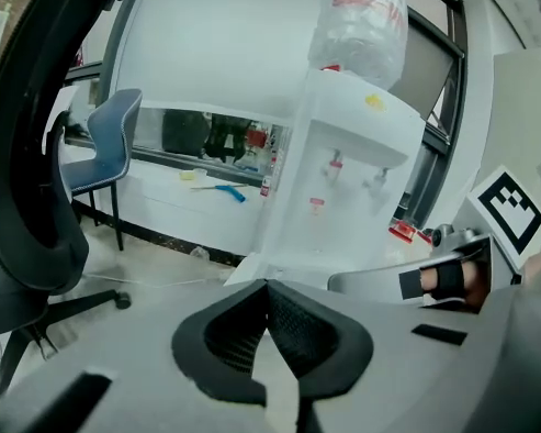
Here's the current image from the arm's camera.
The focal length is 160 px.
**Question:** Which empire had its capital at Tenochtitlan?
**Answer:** The Aztec Empire

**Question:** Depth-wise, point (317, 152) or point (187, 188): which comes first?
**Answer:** Looking at point (317, 152) and point (187, 188), what sits nearer the lens is point (317, 152).

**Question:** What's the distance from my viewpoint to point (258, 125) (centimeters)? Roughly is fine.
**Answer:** The image puts point (258, 125) at a depth of 110 centimeters.

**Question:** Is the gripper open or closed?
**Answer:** The gripper looks closed, with its fingertips together.

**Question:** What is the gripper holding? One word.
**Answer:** Nothing

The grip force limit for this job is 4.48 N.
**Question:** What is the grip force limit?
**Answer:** The grip force limit is 4.48 N.

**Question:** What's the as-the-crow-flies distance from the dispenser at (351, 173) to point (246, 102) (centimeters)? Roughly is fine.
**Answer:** From the dispenser at (351, 173) to point (246, 102) it is 81 centimeters.

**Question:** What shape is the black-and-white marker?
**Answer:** Square, seen tilted

